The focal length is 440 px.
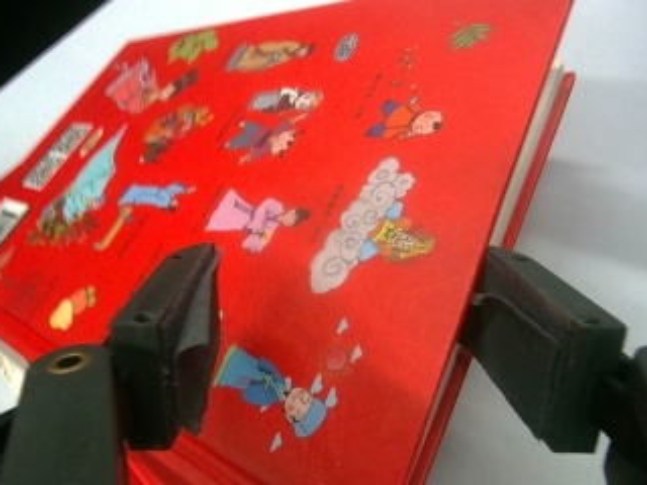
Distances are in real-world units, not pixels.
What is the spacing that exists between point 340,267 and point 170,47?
0.202 m

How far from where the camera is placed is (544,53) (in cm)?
12.8

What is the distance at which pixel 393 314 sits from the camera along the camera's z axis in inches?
3.76

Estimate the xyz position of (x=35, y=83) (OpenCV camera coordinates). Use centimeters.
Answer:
(-25.1, -13.8, 36.8)

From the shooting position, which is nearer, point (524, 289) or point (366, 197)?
point (524, 289)

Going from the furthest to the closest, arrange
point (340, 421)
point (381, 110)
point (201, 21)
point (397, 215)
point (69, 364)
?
point (201, 21) > point (381, 110) > point (397, 215) > point (340, 421) > point (69, 364)

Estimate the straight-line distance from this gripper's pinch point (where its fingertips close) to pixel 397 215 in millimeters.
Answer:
21

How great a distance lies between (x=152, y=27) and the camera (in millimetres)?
362

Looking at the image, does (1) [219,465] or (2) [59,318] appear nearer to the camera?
(1) [219,465]

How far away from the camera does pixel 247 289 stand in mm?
125

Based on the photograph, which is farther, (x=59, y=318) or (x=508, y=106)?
(x=59, y=318)

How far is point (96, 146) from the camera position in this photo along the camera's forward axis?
0.719ft

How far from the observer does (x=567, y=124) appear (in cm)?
18.9

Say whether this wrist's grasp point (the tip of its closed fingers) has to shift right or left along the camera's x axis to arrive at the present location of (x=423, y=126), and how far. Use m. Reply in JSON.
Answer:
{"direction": "right", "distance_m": 0.027}

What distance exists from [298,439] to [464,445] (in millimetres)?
67

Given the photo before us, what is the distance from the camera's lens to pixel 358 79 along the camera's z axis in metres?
0.168

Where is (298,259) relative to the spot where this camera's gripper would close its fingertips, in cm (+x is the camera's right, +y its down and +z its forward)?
(-1.1, -0.2, 1.0)

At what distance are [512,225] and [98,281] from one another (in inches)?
6.05

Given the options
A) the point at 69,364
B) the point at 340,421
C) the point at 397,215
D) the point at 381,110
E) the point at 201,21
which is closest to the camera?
the point at 69,364

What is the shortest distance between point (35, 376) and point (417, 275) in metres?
0.073

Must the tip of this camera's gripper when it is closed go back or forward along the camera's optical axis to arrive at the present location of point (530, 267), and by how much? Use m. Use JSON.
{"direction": "back", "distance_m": 0.027}

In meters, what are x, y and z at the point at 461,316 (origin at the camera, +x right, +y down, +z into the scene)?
(0.028, 0.015, 0.090)

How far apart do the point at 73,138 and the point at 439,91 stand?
0.198 metres

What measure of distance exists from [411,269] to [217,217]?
0.085 m

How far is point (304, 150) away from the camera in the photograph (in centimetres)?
15.9

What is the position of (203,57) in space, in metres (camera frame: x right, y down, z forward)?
(-0.063, -0.096, 0.225)

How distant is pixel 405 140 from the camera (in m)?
0.134
